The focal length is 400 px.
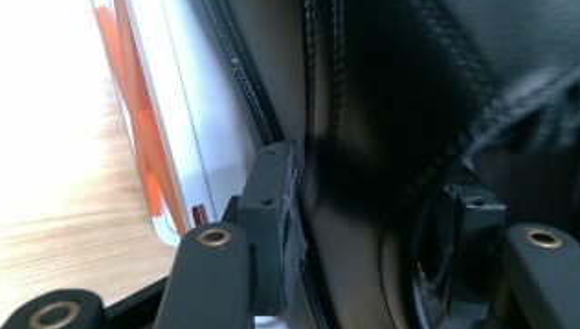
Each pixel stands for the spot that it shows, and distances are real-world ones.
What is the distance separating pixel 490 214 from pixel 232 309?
2.14 inches

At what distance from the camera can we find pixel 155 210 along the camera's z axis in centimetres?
28.6

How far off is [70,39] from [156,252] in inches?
6.32

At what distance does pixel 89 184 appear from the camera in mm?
285

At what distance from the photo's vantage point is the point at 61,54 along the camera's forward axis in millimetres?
271

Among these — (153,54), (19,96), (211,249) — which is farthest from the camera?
(19,96)

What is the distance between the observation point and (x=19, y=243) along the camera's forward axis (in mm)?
271

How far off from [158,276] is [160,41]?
225mm

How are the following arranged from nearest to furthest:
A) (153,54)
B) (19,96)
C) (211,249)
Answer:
1. (211,249)
2. (153,54)
3. (19,96)

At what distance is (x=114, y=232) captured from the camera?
0.967ft

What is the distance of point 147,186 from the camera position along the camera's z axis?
0.918 ft

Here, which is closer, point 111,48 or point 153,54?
point 153,54

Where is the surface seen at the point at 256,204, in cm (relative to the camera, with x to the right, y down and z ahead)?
(-0.7, 0.8, 8.1)

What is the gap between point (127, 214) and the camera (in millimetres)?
298

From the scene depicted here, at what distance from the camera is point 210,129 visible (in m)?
0.147

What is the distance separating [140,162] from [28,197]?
0.073m

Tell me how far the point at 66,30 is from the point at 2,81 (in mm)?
51

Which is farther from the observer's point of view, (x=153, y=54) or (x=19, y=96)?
(x=19, y=96)

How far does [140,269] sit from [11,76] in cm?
15.5

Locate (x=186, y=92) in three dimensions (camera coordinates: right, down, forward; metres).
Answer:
(-0.036, -0.025, 0.140)

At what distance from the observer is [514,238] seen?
0.072 metres

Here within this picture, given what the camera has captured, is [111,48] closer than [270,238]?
No

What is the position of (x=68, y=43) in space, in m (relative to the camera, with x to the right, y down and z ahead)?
(-0.146, -0.080, 0.272)
